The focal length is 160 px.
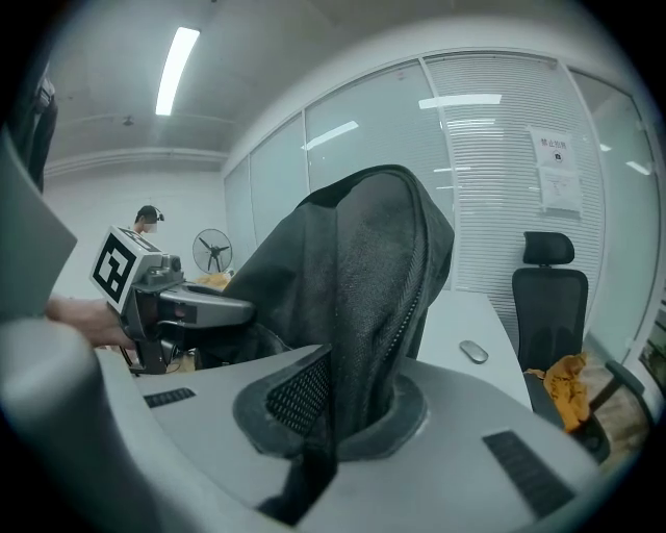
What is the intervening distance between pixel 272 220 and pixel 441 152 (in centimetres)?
159.3

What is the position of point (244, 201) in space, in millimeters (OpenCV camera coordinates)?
(-1234, -868, 1902)

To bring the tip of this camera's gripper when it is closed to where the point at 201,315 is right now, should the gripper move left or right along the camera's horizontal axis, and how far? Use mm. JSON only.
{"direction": "left", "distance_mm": 121}

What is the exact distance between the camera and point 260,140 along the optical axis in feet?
4.83

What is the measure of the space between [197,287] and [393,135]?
1.19 metres

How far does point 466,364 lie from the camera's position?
326 mm

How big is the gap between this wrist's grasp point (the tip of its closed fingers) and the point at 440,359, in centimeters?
49.5

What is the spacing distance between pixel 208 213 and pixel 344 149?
2.51 metres

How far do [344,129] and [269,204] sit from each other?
1.08 metres

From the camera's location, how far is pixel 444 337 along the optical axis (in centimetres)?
46.5

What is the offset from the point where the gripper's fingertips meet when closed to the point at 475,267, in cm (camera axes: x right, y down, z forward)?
(80.8, -3.9, 60.8)

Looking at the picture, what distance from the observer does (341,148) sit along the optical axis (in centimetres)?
100.6

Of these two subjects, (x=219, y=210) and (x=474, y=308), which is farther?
(x=219, y=210)

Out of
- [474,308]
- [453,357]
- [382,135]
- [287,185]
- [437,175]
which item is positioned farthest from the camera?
[287,185]

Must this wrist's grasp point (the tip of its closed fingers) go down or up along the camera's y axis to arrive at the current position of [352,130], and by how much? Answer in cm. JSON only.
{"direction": "up", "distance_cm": 101.8}

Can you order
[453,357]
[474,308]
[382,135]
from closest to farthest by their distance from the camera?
[453,357]
[474,308]
[382,135]

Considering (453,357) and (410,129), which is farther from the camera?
(410,129)

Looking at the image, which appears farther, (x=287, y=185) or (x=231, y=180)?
(x=231, y=180)

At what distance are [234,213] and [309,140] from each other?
1678 millimetres

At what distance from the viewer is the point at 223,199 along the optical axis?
2308 millimetres

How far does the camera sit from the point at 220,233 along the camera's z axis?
2117 mm

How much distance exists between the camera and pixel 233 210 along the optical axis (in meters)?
2.14

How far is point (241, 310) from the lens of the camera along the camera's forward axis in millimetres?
147

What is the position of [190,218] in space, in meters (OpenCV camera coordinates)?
(-2.364, -0.770, 2.010)

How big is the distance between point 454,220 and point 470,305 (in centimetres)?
46.6

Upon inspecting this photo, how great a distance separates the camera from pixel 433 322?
1.859ft

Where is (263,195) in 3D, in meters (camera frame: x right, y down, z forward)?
(-0.797, -0.790, 1.616)
